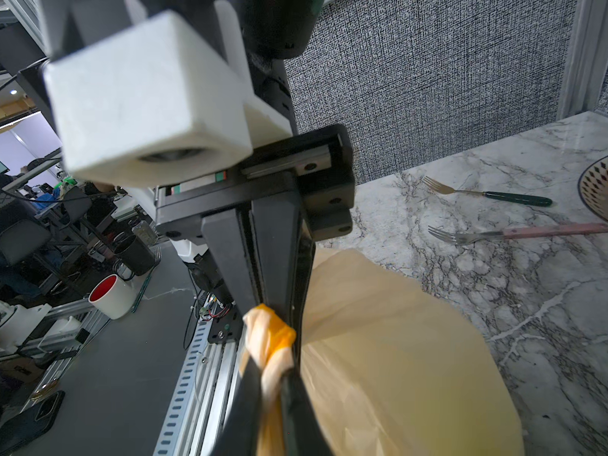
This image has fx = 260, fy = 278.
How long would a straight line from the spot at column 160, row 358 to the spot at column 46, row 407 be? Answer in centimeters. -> 29.5 centimeters
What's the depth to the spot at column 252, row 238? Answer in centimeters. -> 11.4 centimeters
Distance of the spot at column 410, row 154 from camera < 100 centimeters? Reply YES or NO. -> YES
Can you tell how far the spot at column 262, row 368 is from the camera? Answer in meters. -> 0.083 meters
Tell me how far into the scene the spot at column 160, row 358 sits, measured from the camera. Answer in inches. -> 19.9 inches
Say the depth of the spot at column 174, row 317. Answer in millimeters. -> 581 millimeters
